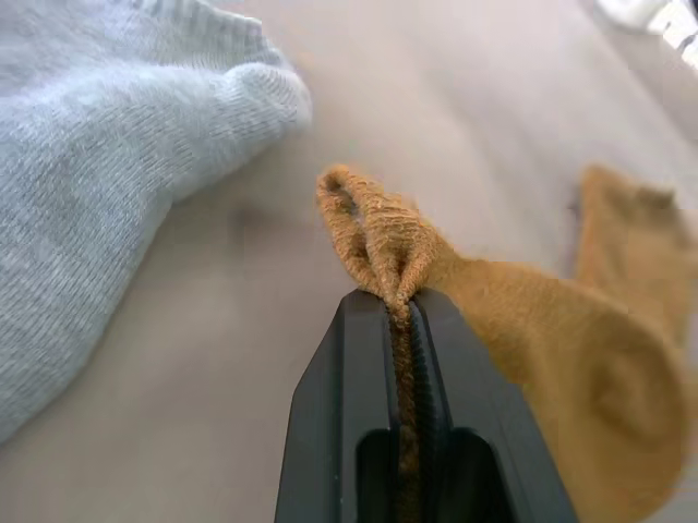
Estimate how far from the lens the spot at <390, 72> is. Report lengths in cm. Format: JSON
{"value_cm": 18.6}
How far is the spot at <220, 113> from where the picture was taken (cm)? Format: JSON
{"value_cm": 11.2}
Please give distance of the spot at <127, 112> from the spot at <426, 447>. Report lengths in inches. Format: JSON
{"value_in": 3.7}
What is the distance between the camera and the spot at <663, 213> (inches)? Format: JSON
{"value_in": 8.6}
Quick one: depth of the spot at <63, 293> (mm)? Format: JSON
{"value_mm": 86}
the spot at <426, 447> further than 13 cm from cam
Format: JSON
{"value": false}
